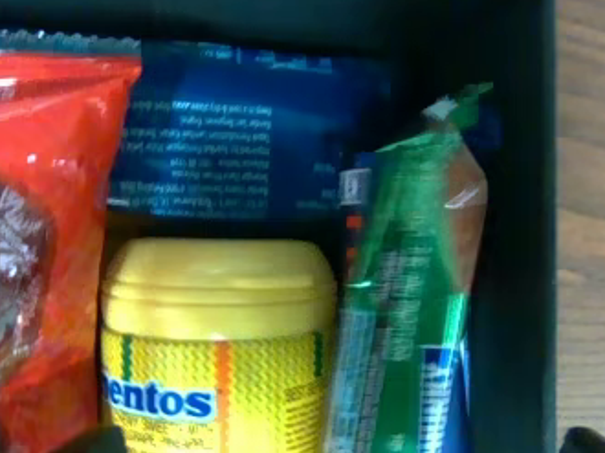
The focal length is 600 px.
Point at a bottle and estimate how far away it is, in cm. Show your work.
Position in the image: (219, 305)
Opposite edges: (109, 408), (321, 408)
Apparent size = 321 - 109 = 212 px
Physical size ≈ 4.8 cm
Distance = focal length × physical size / apparent size = 600 × 4.8 / 212 = 13.6 cm
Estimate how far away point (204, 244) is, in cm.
13.4
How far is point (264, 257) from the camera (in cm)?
13.5
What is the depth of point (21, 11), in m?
0.13
